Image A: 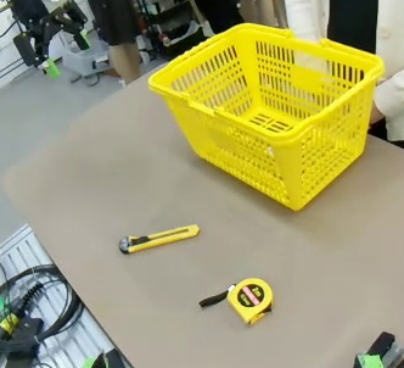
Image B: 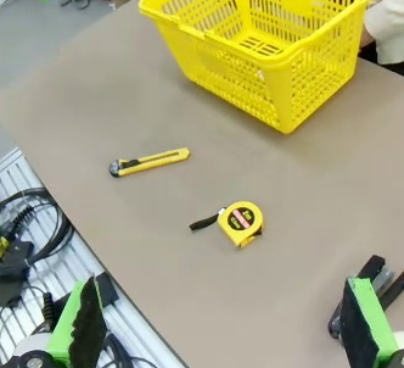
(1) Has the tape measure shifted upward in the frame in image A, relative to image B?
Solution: no
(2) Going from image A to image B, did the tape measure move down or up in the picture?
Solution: up
